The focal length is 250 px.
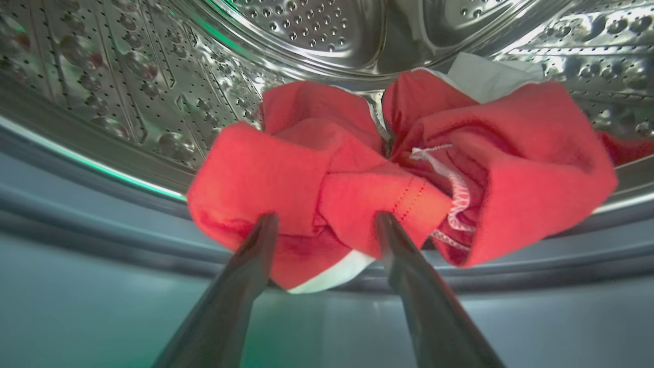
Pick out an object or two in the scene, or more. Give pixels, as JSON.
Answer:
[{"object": "perforated steel drum", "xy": [128, 67]}]

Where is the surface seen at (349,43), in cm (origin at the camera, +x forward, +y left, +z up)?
(31.1, -2.8, 17.1)

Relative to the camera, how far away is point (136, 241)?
11.0 cm

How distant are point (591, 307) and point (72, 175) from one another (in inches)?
9.16

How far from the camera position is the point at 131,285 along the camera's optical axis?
0.100 m

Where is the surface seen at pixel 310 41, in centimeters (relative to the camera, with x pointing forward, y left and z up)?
(31.3, 2.2, 17.4)

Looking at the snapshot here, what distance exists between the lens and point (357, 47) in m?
0.314

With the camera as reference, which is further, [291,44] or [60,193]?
[291,44]

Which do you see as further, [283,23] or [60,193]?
[283,23]

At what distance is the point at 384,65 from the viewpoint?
322 mm

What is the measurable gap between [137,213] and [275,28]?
0.899 ft

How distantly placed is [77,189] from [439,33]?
0.341 meters

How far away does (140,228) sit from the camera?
0.113 m

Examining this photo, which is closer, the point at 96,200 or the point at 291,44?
the point at 96,200

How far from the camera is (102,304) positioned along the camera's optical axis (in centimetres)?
9.0

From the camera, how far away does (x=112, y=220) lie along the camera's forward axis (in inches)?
4.20

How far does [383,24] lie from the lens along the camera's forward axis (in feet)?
0.941

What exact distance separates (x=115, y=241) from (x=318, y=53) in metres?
0.301
